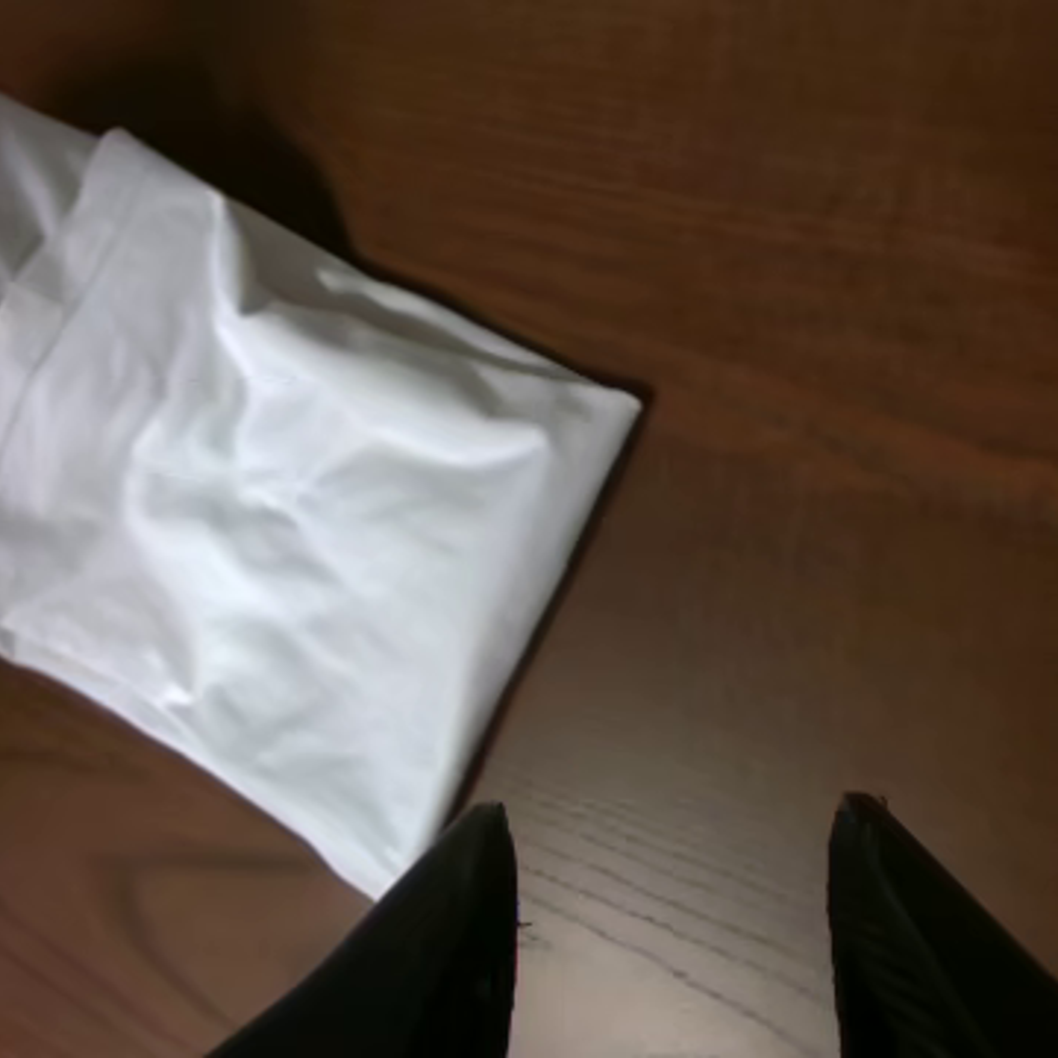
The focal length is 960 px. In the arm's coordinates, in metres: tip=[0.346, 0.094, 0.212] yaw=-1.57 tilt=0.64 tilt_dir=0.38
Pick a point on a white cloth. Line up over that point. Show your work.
White cloth: pixel (127, 445)
Going straight down, the gripper lands at: (853, 742)
Error right in the image ≈ -0.277 m
Error up in the image ≈ 0.108 m
Image right, in the arm's axes = (cos(yaw), sin(yaw)) = (cos(-1.57), sin(-1.57)) = (0.001, -1.000)
Image up, in the arm's axes = (-sin(yaw), cos(yaw)) = (1.000, 0.001)
Move = error right · image right + error up · image up = -0.277 · (0.001, -1.000) + 0.108 · (1.000, 0.001) = (0.108, 0.277) m
Goal = tip + move = (0.346, 0.094) + (0.108, 0.277) = (0.454, 0.371) m
Distance to move = √(0.108² + 0.277²) = 0.297 m
Lined up before moving (within 0.02 m)? 0.297 ≥ 0.02, so no
